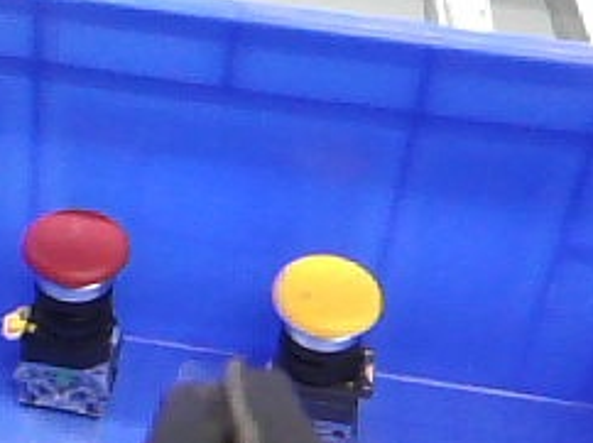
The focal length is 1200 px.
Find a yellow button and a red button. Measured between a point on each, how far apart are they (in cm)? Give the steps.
Yellow button: pixel (324, 294), depth ≈ 40.7 cm
Red button: pixel (79, 250), depth ≈ 41.4 cm
Difference in the image plane ≈ 8.5 cm
Depth difference = 41.4 - 40.7 = 0.7 cm
Distance = √(difference in the image plane² + depth difference²) = √(8.5² + 0.7²) = 8.5 cm
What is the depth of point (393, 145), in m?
0.421
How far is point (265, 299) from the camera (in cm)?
46.2
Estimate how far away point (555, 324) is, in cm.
45.4
